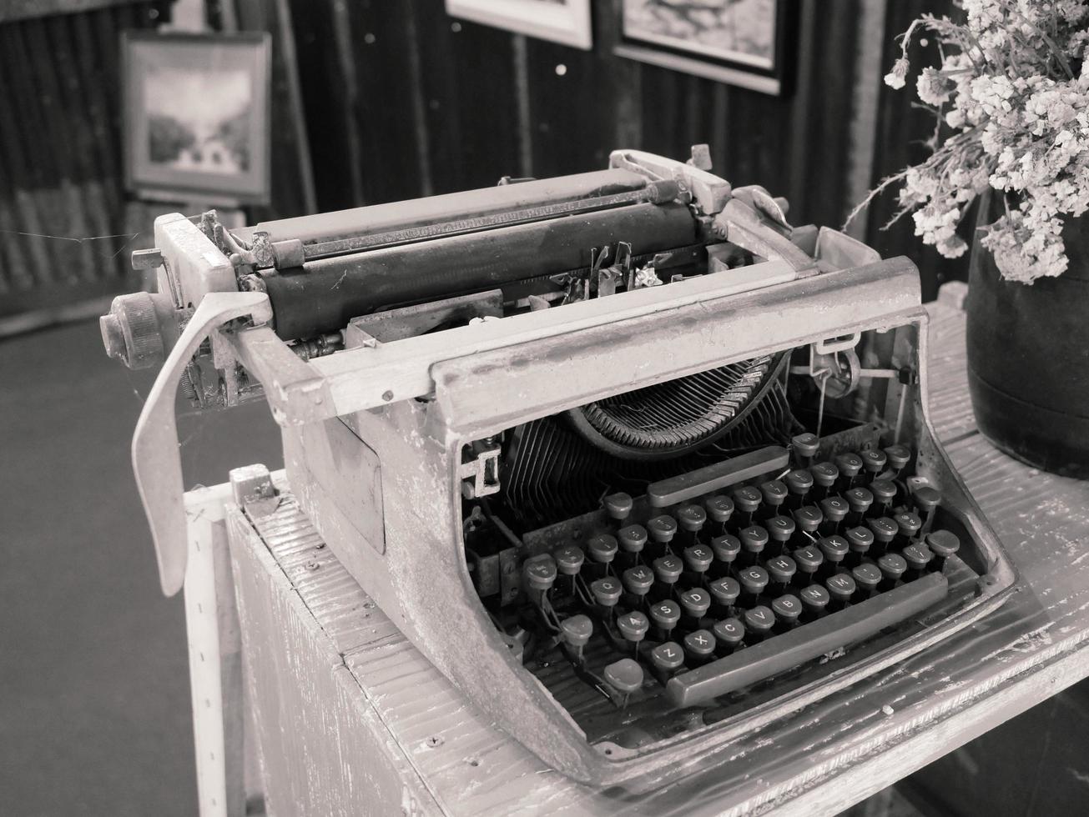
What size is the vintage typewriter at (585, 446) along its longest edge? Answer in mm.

492 mm

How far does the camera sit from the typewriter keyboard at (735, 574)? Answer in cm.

84 cm

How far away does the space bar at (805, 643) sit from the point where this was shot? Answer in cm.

80 cm

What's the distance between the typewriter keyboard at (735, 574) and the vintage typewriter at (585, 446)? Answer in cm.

11 cm

